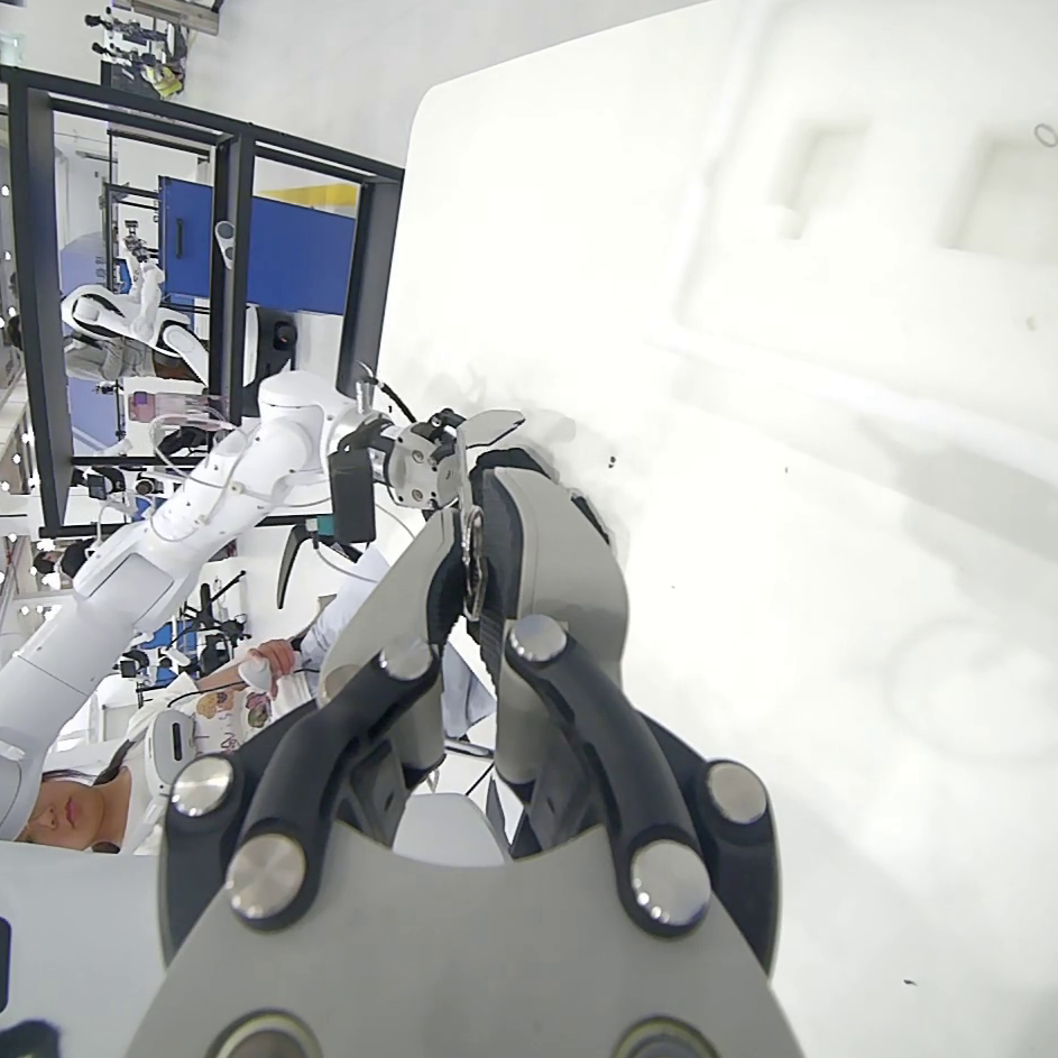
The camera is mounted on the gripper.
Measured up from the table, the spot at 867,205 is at 33 millimeters.
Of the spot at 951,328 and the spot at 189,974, the spot at 189,974 is higher.
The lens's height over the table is 319 millimeters.
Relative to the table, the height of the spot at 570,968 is 285 millimeters.
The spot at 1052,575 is 0 millimeters above the table.
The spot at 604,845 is 274 millimeters above the table.
